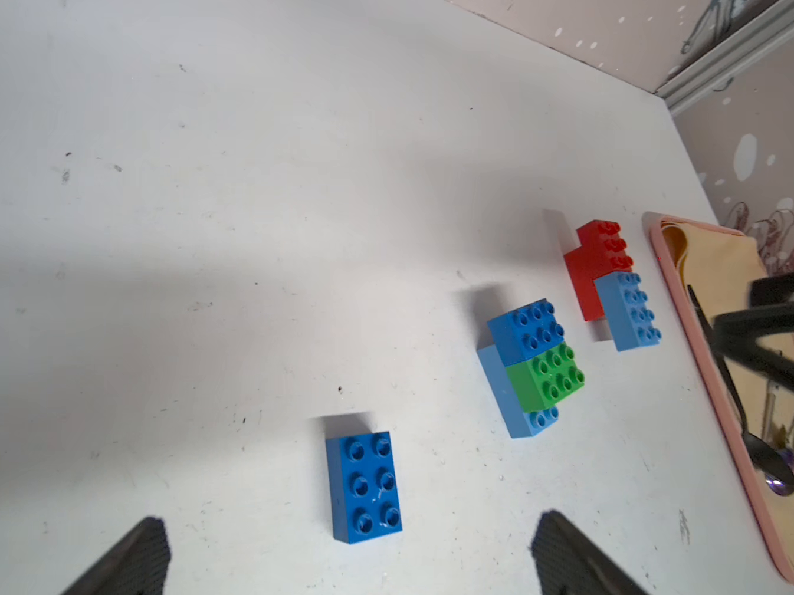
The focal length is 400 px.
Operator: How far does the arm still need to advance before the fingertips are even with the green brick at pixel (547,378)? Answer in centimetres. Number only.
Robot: 15.6
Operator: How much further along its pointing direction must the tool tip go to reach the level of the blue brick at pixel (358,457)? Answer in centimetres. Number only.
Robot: 9.2
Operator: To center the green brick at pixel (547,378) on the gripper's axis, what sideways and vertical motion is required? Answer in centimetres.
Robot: 13.5 to the right / 7.4 down
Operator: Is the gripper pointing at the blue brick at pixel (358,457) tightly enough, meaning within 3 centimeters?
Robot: No
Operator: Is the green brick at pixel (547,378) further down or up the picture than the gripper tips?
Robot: Up
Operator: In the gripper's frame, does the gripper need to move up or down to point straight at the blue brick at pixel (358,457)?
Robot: down
